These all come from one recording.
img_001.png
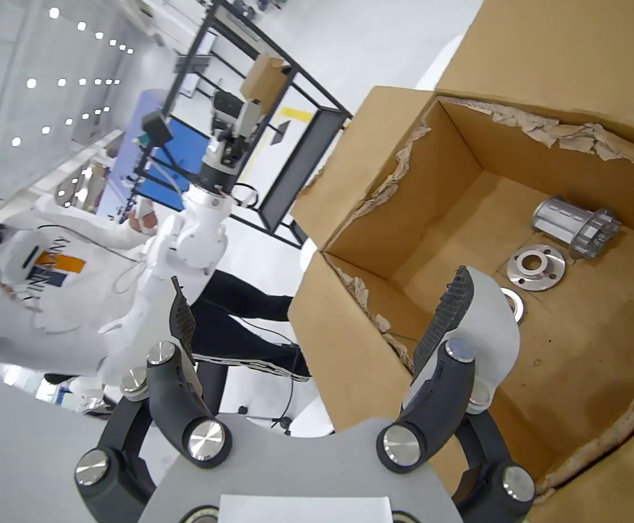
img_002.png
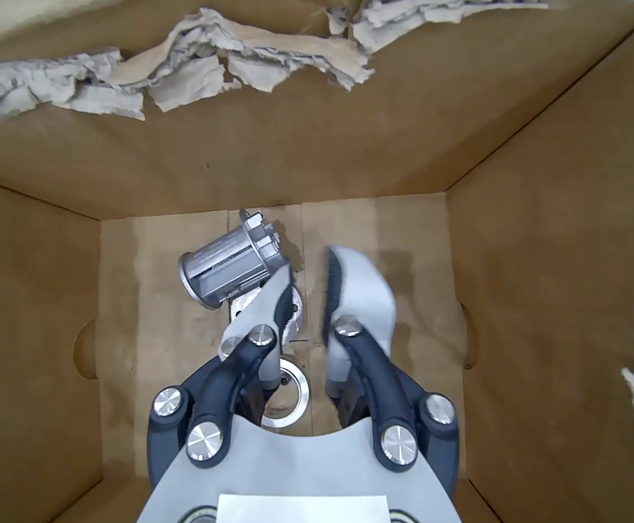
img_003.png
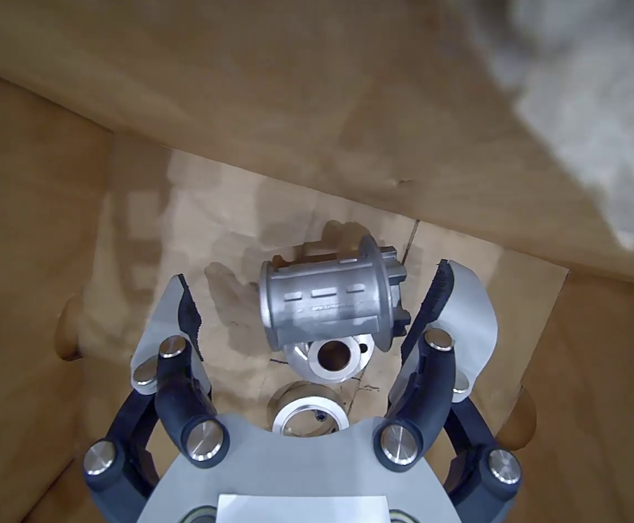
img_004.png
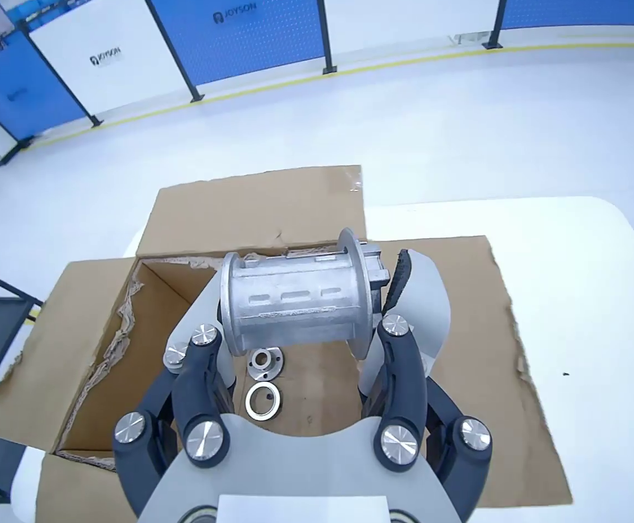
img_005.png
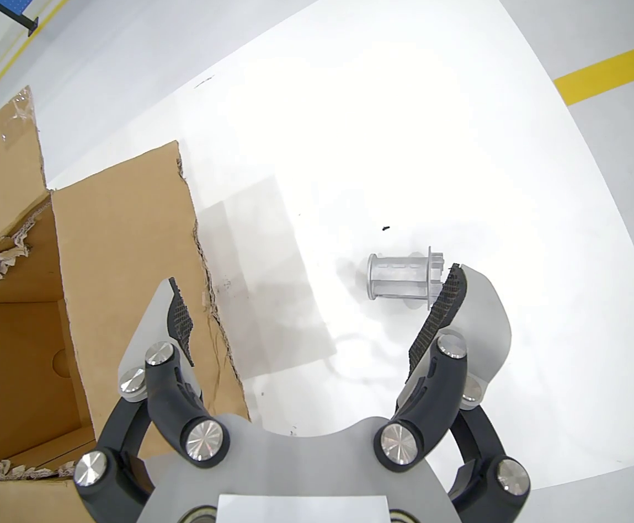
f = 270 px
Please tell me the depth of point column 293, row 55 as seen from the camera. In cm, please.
Point column 293, row 55 sits 108.4 cm from the camera.

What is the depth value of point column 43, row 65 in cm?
The estimated depth of point column 43, row 65 from the camera is 168.7 cm.

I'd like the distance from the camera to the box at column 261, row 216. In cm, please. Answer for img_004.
The scene depth at the box at column 261, row 216 is 34.4 cm.

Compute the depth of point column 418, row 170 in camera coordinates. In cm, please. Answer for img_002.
Seen from the camera, point column 418, row 170 lies at a depth of 68.3 cm.

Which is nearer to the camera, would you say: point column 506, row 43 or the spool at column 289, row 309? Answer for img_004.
The nearer to the camera, of point column 506, row 43 and the spool at column 289, row 309, is the spool at column 289, row 309.

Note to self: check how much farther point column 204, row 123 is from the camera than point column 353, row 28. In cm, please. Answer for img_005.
Along the optical axis, point column 204, row 123 is offset behind point column 353, row 28 by 16.4 cm.

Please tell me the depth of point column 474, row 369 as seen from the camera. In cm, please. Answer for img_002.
Relative to the camera, point column 474, row 369 sits at a depth of 73.0 cm.

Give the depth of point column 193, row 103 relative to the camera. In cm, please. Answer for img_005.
The distance from the camera to point column 193, row 103 is 122.0 cm.

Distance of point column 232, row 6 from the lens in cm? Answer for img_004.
Point column 232, row 6 has a depth from the camera of 208.3 cm.

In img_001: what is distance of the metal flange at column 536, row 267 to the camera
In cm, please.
From the lens, the metal flange at column 536, row 267 is about 29.8 cm away.

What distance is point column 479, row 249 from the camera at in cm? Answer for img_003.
Seen from the camera, point column 479, row 249 lies at a depth of 74.8 cm.

